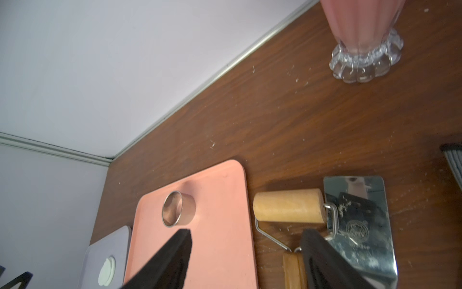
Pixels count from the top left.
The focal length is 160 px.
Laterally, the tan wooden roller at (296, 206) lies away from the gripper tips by 3.1 inches right.
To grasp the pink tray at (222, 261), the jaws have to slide left.
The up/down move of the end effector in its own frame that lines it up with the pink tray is 8.3 inches down.
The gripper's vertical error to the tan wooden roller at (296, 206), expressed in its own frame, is 3.1 inches down.
